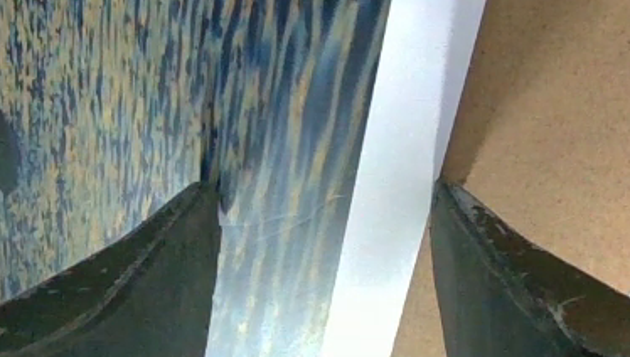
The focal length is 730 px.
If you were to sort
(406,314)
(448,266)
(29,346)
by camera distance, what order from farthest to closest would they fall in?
(406,314)
(448,266)
(29,346)

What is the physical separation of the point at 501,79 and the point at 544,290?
2.21 inches

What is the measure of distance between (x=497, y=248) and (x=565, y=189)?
0.05 meters

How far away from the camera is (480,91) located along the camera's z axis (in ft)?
0.45

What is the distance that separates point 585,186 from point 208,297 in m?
0.08

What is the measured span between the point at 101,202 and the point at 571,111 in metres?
0.10

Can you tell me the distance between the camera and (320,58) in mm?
132

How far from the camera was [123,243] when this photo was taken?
4.30 inches

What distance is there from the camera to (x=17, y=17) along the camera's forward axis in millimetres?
129

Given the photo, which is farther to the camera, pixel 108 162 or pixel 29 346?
pixel 108 162

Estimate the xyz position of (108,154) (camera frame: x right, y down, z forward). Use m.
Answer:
(-0.041, -0.005, 0.146)

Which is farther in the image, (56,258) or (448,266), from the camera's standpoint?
(56,258)

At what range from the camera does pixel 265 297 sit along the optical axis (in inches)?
6.66

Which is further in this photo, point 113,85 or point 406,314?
point 406,314

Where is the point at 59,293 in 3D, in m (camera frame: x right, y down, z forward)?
(-0.031, 0.014, 0.090)

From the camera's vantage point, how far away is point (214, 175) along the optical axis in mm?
149

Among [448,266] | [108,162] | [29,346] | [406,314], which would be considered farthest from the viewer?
[406,314]

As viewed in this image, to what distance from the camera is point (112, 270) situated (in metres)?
0.10

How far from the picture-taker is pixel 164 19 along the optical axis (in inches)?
5.04

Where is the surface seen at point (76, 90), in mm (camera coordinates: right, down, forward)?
(-45, -17, 137)

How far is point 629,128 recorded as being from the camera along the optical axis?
0.464ft

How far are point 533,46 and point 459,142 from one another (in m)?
0.02

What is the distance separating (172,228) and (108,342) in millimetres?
39
